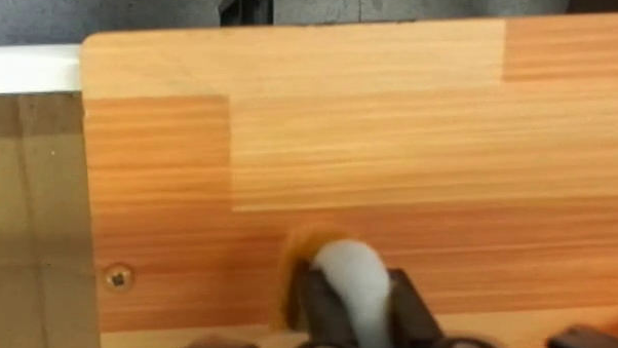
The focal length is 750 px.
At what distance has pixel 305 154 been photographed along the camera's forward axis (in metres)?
0.195

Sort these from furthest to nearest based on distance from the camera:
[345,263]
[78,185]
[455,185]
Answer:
[78,185]
[455,185]
[345,263]

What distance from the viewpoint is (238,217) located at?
19.4 cm

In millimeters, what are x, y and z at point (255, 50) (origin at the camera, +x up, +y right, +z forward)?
(30, -14, 190)

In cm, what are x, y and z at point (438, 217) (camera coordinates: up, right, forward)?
(-1.2, 3.4, 20.2)

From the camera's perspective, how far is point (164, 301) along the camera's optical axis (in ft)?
0.638

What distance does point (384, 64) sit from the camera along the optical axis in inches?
7.67

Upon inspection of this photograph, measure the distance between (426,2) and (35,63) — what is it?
615mm

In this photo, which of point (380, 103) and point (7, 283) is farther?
point (7, 283)

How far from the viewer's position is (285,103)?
192 millimetres

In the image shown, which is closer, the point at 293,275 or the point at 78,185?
the point at 293,275

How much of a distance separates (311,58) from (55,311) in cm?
16.1

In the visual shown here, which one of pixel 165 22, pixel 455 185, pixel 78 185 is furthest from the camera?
pixel 165 22

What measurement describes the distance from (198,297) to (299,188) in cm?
3.9

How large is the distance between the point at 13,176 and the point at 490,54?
0.563 ft

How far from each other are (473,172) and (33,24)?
61.8 centimetres

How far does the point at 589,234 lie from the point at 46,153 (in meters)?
0.182

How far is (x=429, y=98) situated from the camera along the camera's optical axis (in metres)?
0.198

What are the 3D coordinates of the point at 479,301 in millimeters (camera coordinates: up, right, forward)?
(-35, 46, 208)

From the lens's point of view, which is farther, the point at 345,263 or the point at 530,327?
the point at 530,327

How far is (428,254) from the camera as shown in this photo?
0.203m

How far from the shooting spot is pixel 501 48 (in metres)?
0.199

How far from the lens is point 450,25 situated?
196 millimetres
